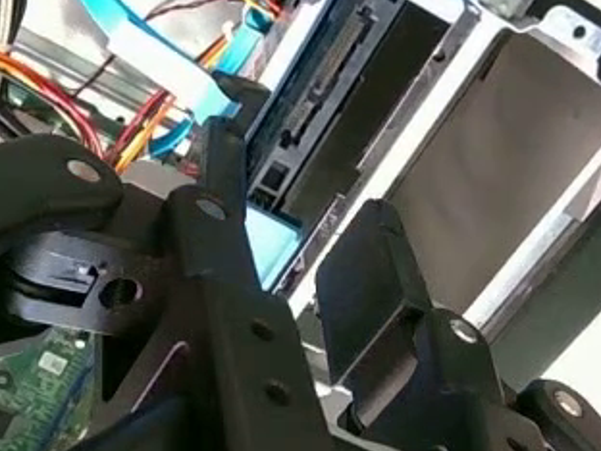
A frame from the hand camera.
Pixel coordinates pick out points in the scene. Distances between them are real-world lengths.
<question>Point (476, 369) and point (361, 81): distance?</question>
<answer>approx. 100 millimetres</answer>
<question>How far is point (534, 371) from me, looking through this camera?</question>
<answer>approx. 211 millimetres</answer>
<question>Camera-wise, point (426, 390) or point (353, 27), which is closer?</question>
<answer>point (426, 390)</answer>
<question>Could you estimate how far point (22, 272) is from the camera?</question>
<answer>approx. 102 millimetres</answer>
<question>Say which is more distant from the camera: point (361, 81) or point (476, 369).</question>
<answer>point (361, 81)</answer>
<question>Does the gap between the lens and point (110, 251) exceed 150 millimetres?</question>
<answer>no</answer>
